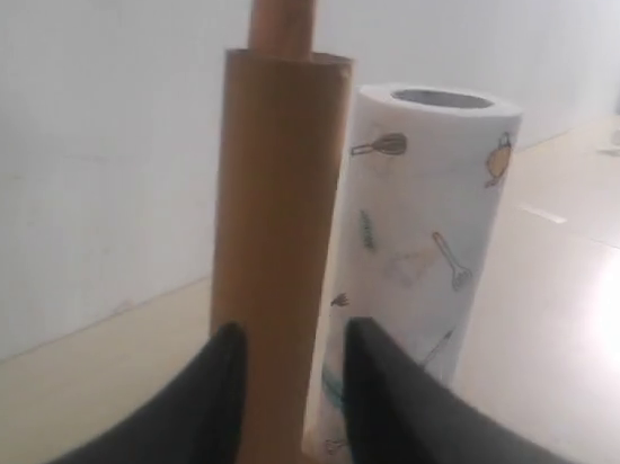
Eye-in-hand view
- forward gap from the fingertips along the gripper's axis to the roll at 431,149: 0.150m
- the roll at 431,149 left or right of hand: Right
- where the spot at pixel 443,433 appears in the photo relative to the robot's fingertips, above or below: Below
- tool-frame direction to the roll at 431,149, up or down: Up
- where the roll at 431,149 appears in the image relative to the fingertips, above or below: Above
